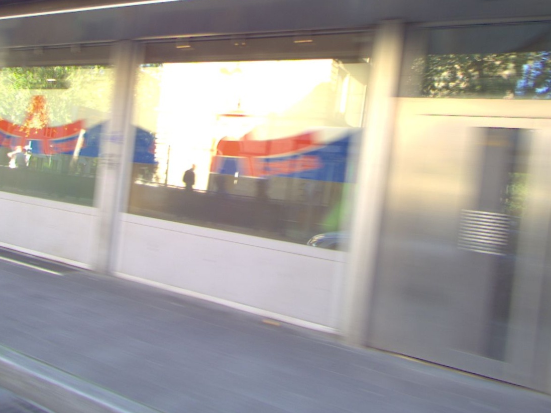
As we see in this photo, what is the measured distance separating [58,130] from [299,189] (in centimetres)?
378

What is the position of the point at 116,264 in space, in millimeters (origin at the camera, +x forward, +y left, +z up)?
(6162, 2042, -715)

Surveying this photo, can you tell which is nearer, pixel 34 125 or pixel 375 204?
pixel 375 204

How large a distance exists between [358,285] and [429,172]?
118 cm

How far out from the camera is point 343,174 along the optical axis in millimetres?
5081

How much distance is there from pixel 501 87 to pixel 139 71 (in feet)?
13.3

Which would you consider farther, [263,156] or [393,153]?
[263,156]

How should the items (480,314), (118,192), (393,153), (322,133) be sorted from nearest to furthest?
(480,314) → (393,153) → (322,133) → (118,192)

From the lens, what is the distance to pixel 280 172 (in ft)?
17.5

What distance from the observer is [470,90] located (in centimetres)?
471

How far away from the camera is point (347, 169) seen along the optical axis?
5.04m

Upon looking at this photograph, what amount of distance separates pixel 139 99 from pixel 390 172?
3.30m

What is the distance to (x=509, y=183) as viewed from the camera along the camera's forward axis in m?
4.43

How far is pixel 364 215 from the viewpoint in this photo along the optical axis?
4.77m

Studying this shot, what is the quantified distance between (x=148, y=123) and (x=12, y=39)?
2498mm

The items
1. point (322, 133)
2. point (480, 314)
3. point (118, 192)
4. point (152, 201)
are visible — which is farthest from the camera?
point (152, 201)

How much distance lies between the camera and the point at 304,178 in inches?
205

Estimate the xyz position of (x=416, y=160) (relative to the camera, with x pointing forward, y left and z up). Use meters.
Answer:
(4.73, -1.27, 0.41)

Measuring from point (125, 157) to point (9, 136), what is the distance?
243 centimetres

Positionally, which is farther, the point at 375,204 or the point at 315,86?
the point at 315,86

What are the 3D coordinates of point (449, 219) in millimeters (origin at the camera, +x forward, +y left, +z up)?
(4610, -1518, -108)

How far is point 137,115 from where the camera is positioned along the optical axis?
617 centimetres

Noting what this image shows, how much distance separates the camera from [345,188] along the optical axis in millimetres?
5229
